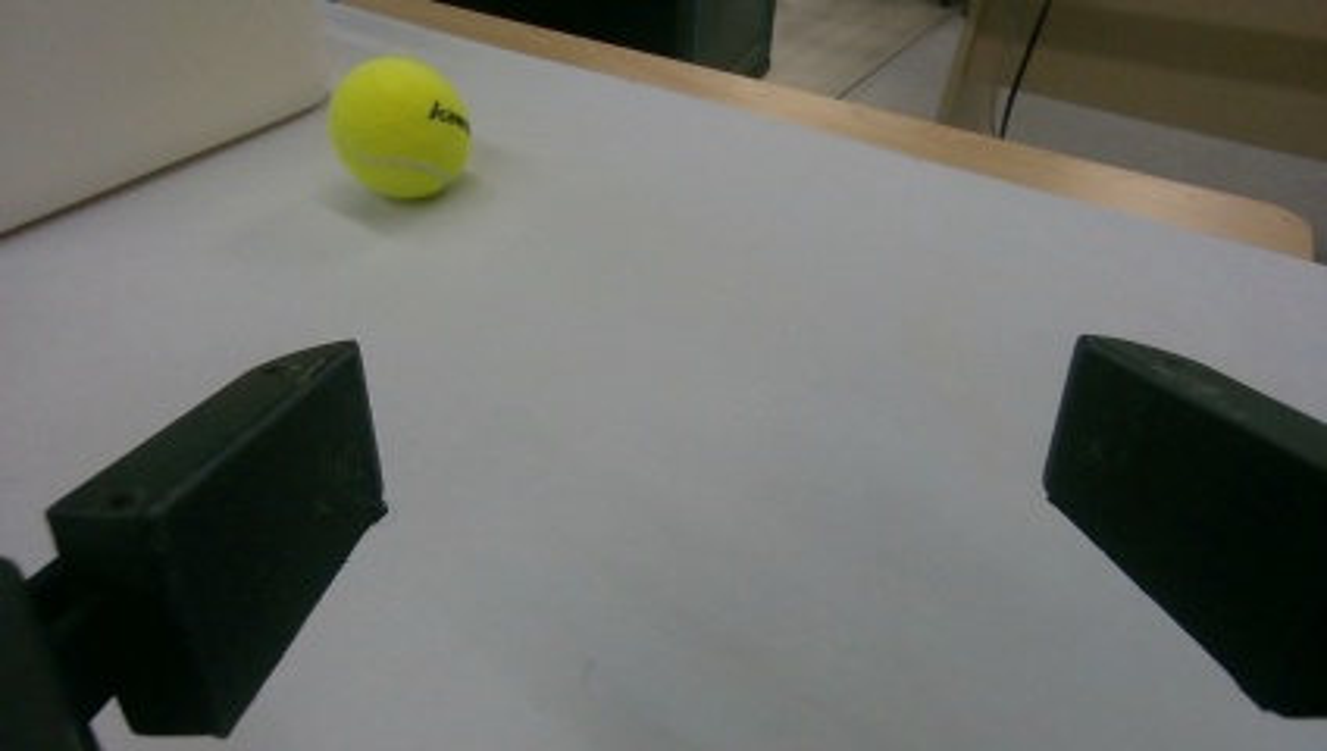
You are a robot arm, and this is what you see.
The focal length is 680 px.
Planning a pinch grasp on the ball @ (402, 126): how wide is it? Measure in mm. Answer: 63 millimeters
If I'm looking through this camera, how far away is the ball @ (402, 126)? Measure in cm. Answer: 31.4 centimeters
